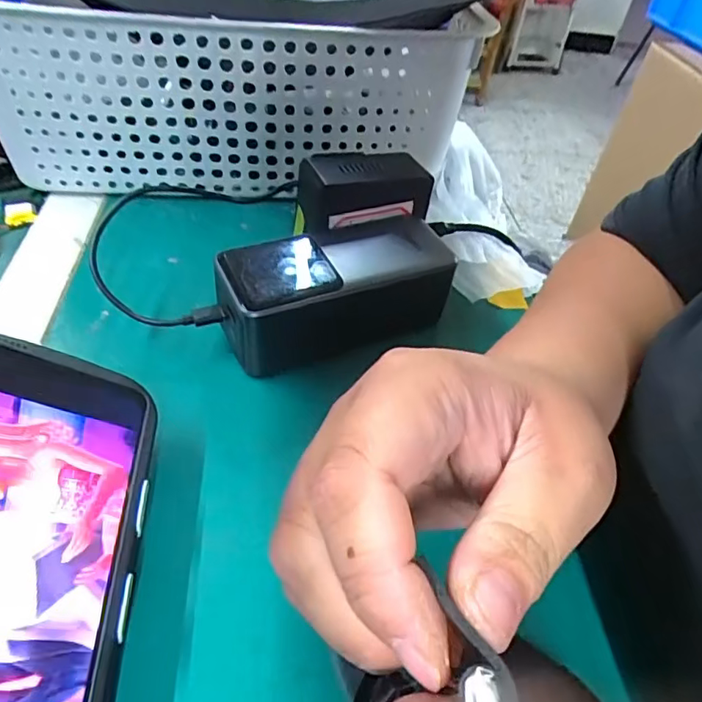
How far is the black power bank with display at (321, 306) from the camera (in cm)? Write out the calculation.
Edges: (220, 312), (456, 264)
Actual size ≈ 13.7 cm
Size in the image = sqrt((456 - 220)^2 + (312 - 264)^2) = 241 px
Focal length ≈ 530 px
Depth = focal length * actual size / size in the image = 530 * 13.7 / 241 = 30.1 cm
